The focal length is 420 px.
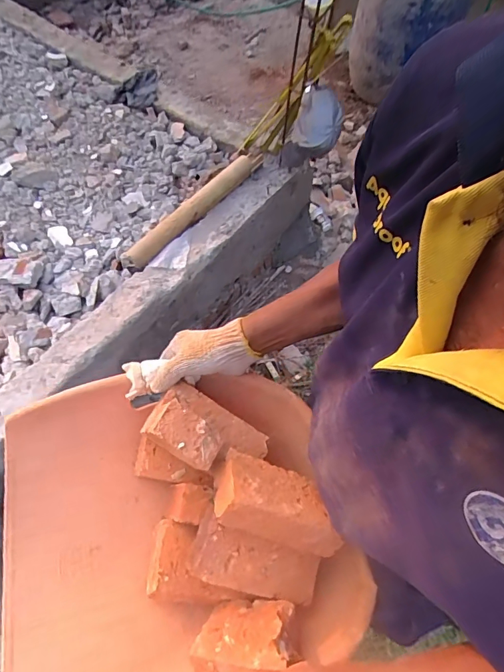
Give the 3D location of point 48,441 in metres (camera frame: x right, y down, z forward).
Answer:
(-0.248, 0.128, 0.513)

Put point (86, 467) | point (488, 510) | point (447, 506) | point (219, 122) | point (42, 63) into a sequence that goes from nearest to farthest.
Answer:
point (488, 510), point (447, 506), point (86, 467), point (219, 122), point (42, 63)

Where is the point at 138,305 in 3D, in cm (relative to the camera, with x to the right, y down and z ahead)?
(-30.9, -8.2, 114.5)

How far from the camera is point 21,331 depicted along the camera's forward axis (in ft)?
3.70

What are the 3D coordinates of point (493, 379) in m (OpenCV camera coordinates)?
(0.093, 0.017, 0.163)

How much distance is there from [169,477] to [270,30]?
246.3 cm

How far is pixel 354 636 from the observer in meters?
0.47

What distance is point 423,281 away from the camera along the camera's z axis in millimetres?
192

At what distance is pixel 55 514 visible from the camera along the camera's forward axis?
0.51 meters

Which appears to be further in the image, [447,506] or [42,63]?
[42,63]

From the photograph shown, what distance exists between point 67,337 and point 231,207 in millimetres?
618

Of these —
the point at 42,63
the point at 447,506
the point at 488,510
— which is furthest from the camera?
the point at 42,63

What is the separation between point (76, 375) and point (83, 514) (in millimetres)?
615

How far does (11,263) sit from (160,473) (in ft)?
3.24

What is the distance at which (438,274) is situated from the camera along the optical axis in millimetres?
188

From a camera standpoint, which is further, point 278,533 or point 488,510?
point 278,533

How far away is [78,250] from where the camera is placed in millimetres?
1285

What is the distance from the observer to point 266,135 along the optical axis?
1343 mm

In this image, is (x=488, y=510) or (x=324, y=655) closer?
(x=488, y=510)

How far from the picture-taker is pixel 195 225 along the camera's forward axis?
49.93 inches

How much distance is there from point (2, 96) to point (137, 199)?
0.74 m

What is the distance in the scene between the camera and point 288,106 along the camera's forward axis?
1139mm

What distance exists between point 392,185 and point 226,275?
1174 mm
